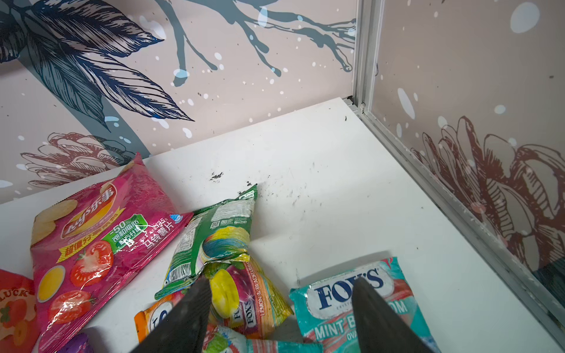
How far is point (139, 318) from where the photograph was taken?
0.822ft

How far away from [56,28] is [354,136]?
0.569 metres

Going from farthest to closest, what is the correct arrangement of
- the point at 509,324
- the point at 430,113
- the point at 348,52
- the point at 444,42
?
the point at 348,52 > the point at 430,113 > the point at 444,42 > the point at 509,324

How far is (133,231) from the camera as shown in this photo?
0.922 feet

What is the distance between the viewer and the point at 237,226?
0.865 ft

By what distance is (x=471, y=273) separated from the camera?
22.8cm

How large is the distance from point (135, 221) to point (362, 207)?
1.111 feet

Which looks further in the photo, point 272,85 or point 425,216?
point 272,85

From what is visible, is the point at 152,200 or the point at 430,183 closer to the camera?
the point at 152,200

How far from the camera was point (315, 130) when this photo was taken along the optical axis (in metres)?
0.446

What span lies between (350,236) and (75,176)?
0.682 metres

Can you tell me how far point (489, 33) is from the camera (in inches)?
8.54

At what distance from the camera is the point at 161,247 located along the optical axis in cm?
29.9

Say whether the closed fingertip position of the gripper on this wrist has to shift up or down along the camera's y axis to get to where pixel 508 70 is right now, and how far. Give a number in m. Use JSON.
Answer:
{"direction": "up", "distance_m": 0.153}

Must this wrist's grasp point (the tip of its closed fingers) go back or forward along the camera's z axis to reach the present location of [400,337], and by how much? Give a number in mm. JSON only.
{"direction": "back", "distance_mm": 33}

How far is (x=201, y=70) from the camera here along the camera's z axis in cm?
43.0

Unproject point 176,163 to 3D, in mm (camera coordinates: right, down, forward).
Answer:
(-250, -22, 470)

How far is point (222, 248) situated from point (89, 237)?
21.3 cm

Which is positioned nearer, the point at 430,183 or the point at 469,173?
the point at 469,173

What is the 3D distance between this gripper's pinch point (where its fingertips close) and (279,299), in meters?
0.158

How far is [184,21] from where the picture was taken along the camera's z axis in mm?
371

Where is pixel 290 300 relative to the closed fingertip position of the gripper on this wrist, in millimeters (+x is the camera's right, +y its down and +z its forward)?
(12, 96, 150)

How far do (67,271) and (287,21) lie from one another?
1.717 ft

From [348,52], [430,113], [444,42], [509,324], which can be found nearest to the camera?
[509,324]

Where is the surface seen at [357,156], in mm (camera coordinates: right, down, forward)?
(142, -30, 375)

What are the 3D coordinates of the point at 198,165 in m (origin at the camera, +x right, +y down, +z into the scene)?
(-0.187, -0.017, 0.448)

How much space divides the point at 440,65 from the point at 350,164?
185 millimetres
